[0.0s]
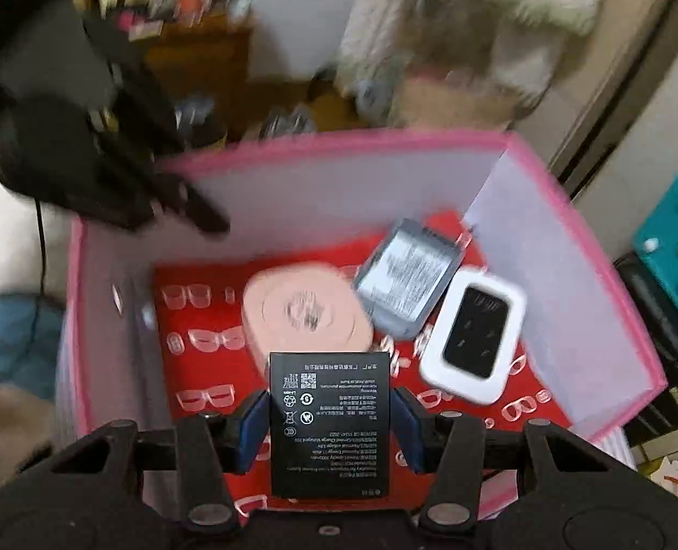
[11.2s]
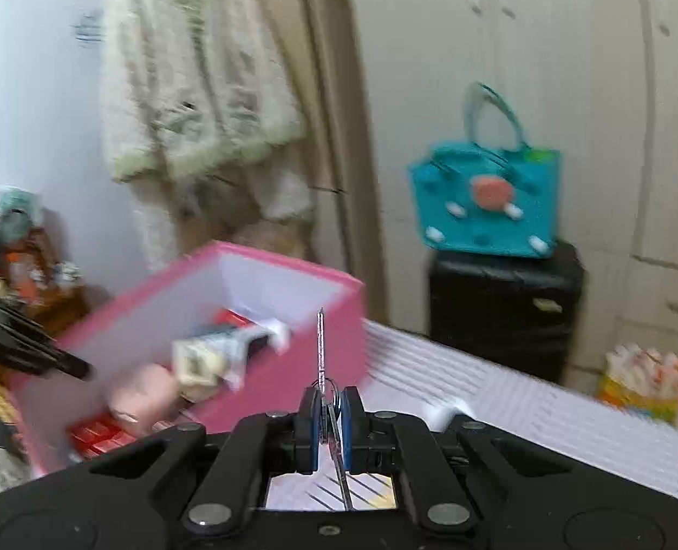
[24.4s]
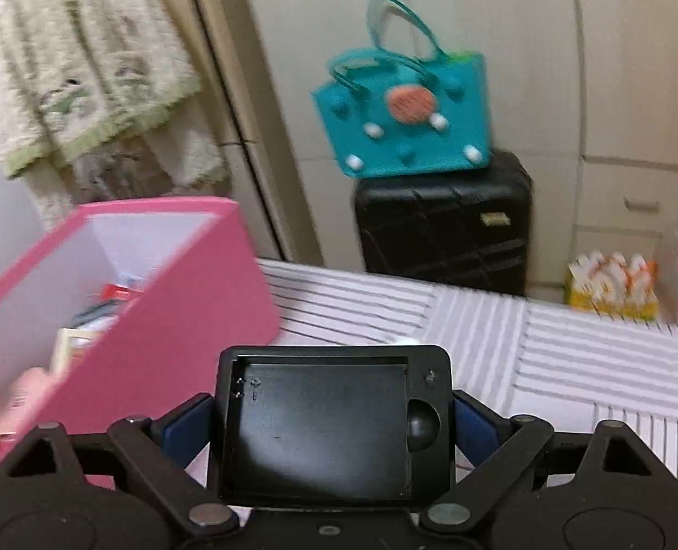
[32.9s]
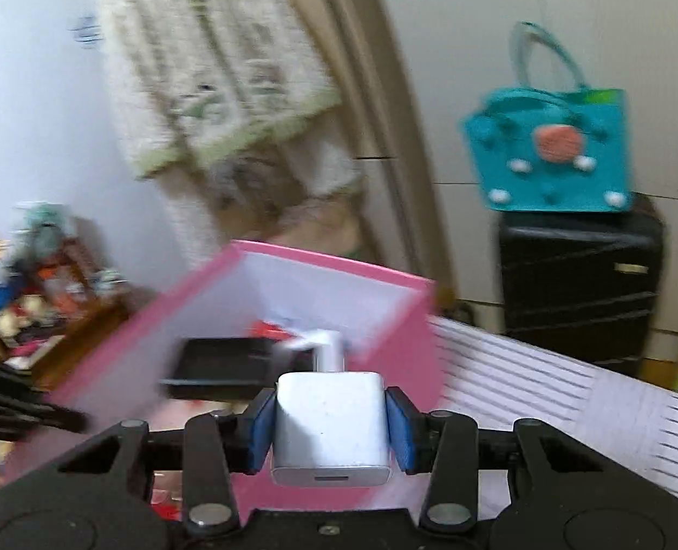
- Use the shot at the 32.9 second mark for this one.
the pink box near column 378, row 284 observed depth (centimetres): 28
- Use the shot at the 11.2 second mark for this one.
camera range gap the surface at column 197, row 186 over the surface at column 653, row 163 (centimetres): 86
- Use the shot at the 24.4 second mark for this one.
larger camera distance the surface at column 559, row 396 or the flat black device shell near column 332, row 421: surface at column 559, row 396
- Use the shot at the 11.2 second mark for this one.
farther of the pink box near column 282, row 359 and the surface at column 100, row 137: surface at column 100, row 137
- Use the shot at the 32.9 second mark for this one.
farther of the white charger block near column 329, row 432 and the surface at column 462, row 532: white charger block near column 329, row 432
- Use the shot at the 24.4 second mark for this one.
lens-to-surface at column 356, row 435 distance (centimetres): 12
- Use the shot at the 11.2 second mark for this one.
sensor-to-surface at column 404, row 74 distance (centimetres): 91
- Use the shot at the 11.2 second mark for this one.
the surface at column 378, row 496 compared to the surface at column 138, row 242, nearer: surface at column 378, row 496
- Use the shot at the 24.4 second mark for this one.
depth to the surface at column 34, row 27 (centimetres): 60
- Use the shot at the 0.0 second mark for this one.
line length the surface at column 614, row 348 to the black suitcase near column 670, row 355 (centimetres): 55
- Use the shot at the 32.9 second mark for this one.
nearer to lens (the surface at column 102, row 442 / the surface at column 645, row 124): surface at column 102, row 442
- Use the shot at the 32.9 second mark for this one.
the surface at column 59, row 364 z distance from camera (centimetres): 96
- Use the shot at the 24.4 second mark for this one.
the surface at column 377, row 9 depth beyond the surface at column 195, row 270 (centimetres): 51
